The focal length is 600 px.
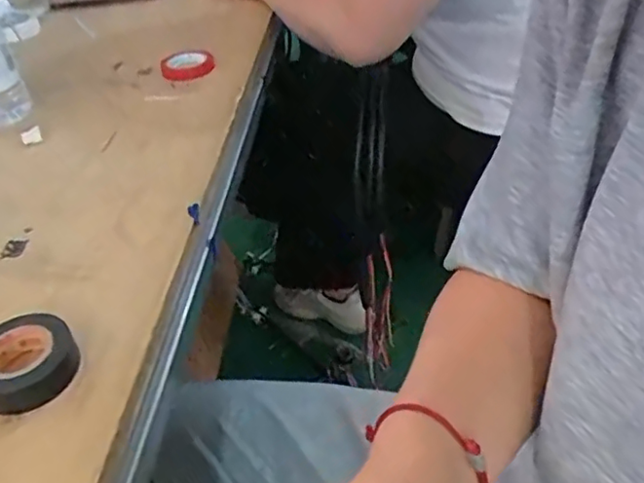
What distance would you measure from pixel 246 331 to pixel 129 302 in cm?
92.7

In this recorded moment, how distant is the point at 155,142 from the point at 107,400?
0.943 feet

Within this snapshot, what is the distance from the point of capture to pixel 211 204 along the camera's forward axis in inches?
17.56

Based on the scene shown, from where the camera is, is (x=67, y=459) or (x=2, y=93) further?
(x=2, y=93)

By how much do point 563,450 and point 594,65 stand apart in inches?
6.28

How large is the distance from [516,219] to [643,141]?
3.70 inches

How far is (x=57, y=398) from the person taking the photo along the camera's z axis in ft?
0.995

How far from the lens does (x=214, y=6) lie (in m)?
0.754

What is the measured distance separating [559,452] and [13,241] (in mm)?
361

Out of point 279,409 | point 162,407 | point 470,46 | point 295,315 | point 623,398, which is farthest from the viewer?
point 295,315

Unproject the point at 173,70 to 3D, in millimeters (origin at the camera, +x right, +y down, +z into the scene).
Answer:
(-150, -173, 602)

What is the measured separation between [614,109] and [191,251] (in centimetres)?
26.5

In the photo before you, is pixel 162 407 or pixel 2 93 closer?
pixel 162 407

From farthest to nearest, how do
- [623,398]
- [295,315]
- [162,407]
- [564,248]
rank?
[295,315], [162,407], [564,248], [623,398]

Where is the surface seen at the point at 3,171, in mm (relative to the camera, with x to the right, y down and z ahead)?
(-270, -59, 495)

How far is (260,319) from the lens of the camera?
4.199 ft

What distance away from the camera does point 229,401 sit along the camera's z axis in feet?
1.677

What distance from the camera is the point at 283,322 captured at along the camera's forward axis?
1.286 metres

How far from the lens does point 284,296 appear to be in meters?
1.282

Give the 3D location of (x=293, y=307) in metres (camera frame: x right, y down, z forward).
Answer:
(-0.061, 0.140, 1.283)

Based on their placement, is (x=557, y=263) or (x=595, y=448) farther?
(x=557, y=263)

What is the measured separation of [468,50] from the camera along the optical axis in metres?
0.787

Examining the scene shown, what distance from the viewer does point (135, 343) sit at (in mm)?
333
